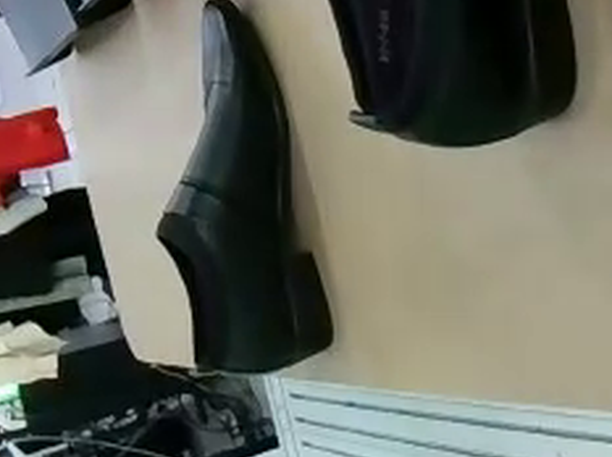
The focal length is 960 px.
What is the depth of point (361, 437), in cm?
98.2
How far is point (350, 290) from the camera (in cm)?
65.3
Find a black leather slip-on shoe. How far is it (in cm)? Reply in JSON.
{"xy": [227, 227], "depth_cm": 64.9}
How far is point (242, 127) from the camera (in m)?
0.65
